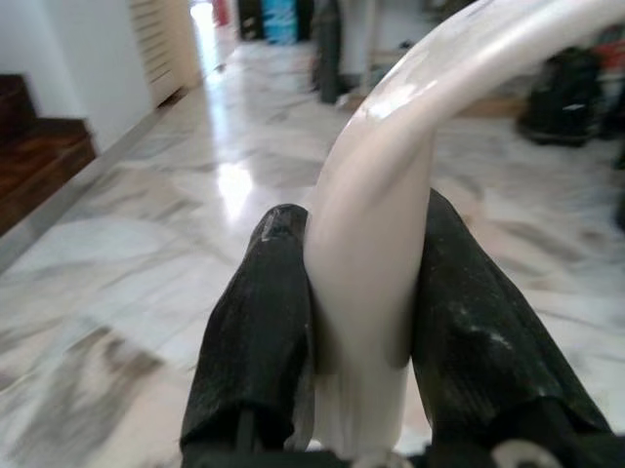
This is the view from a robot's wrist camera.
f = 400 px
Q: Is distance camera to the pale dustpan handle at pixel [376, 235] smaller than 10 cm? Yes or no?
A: yes
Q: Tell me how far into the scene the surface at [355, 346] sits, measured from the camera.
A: 6.9 cm
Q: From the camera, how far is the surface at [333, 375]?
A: 7.3 cm
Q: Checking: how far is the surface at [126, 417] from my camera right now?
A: 80.1 cm
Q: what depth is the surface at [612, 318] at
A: 95.4 cm
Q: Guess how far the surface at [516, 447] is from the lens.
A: 7.1 cm
